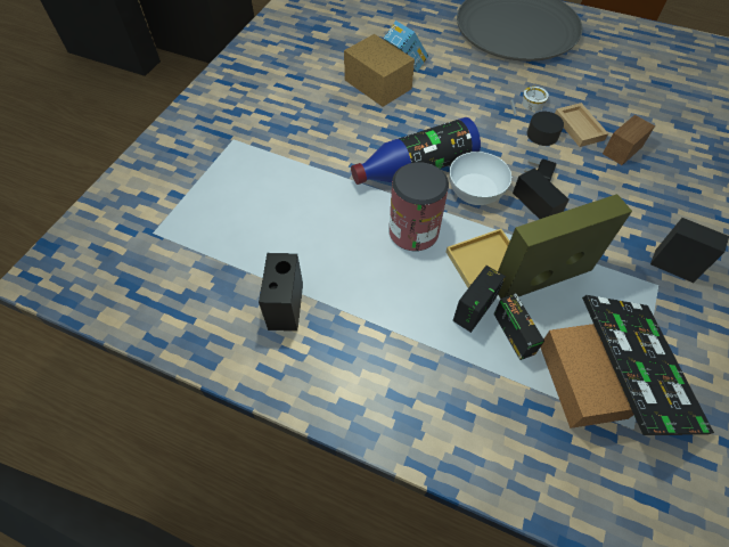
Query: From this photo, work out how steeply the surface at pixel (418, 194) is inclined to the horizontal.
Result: around 2°
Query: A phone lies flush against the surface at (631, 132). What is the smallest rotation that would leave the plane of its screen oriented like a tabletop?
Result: around 0°
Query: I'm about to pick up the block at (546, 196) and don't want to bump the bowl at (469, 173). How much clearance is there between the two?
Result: around 1.1cm
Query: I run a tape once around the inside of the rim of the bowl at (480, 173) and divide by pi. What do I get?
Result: around 9.0cm
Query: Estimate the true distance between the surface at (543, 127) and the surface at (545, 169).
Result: around 8.2cm
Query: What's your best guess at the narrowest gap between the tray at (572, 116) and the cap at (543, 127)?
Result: around 1.6cm
